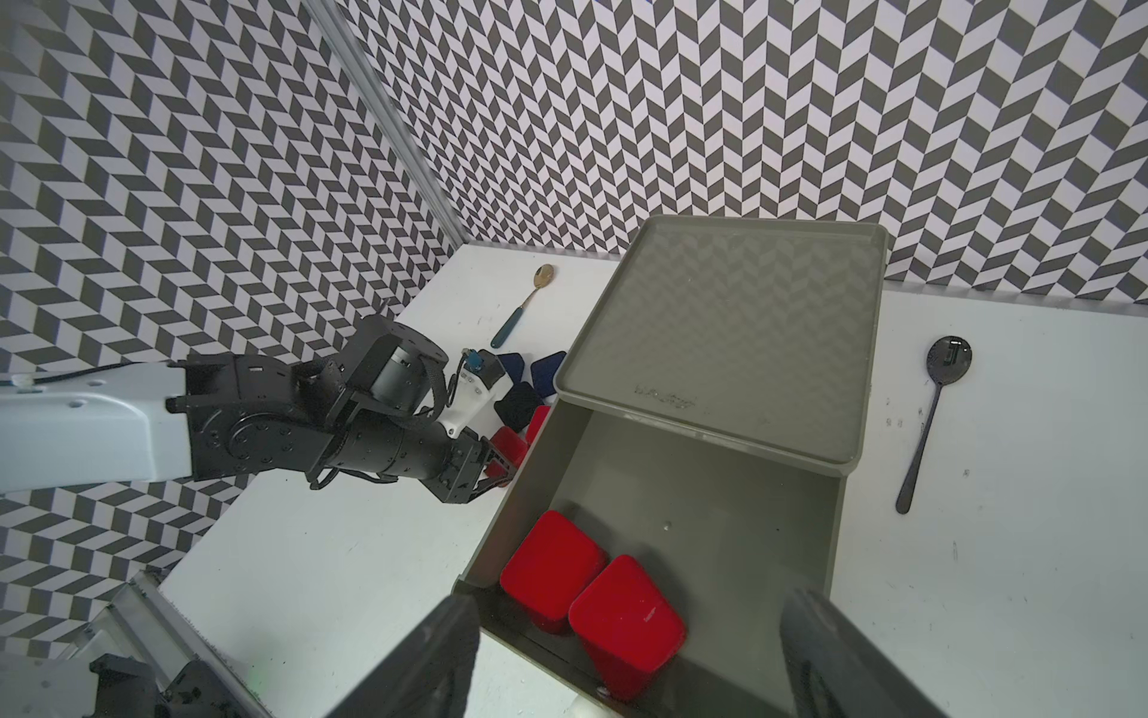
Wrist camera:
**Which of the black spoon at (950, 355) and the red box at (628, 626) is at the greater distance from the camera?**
The black spoon is the more distant one.

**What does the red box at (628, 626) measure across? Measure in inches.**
Approximately 2.1in.

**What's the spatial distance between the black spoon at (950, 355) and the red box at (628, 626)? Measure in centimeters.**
Roughly 44.0cm.

